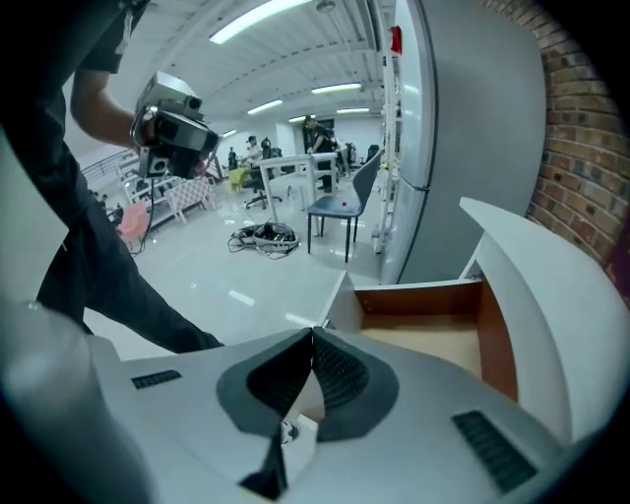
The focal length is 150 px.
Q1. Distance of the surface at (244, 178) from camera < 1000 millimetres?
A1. No

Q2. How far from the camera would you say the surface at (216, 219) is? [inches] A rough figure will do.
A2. Around 87 inches.

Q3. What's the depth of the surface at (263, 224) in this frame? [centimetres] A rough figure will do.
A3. I'd estimate 148 centimetres.

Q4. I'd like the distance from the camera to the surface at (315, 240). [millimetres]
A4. Close to 1443 millimetres.

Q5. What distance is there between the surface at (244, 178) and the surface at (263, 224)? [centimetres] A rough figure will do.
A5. Estimated: 253 centimetres.

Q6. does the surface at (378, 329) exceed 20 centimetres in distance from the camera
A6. Yes

